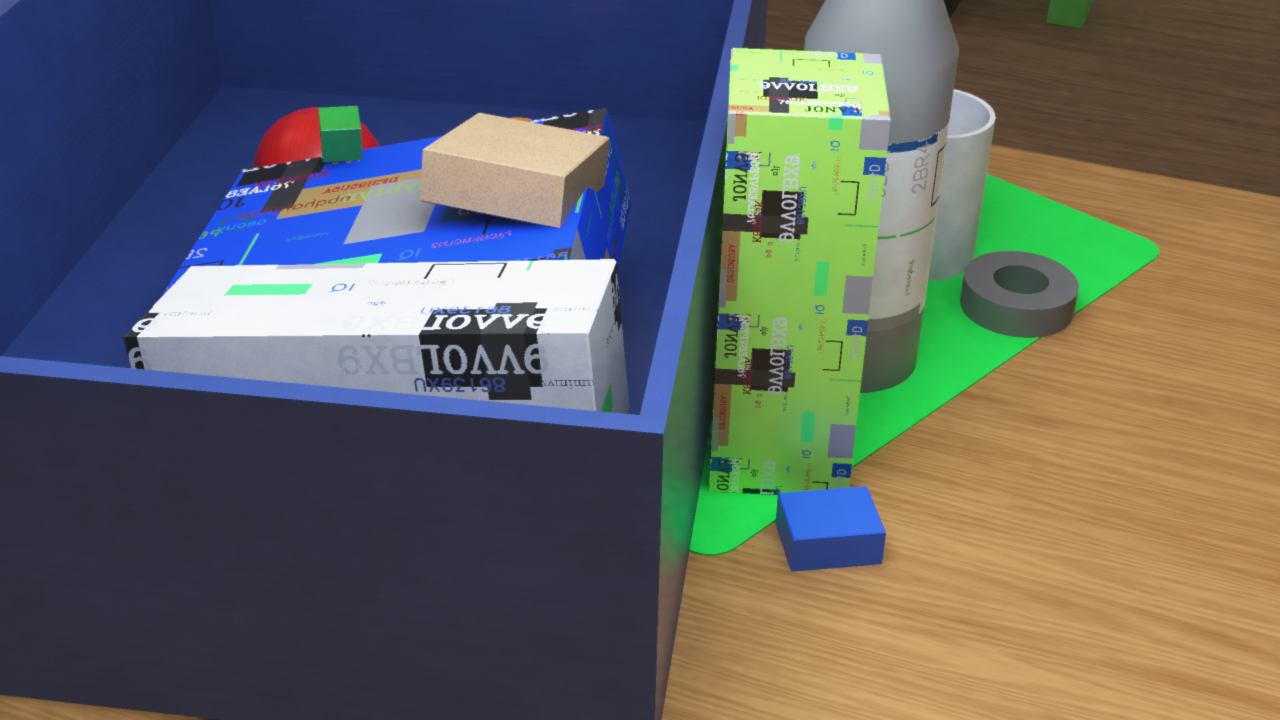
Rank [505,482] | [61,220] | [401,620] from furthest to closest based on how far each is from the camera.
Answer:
[61,220] → [401,620] → [505,482]

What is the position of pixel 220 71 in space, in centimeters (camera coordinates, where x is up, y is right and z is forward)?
(20.8, -30.3, 117.9)

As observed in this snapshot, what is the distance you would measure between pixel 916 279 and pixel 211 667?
40.9 centimetres

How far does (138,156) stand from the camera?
1.05 meters

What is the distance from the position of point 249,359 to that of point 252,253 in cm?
17.7

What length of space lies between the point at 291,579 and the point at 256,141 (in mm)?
551

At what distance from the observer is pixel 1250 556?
78.1cm

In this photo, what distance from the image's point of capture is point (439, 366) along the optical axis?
64.5 cm

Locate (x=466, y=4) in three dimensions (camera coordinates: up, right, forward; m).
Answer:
(0.245, -0.119, 1.125)

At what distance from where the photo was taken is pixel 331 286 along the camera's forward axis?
689 mm

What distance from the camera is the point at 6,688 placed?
68.9cm

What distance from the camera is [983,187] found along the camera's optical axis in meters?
0.97

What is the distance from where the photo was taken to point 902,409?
34.37 inches

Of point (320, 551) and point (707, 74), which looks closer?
point (320, 551)

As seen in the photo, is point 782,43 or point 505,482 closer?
point 505,482

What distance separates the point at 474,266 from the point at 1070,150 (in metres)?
2.43

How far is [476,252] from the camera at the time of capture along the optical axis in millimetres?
766
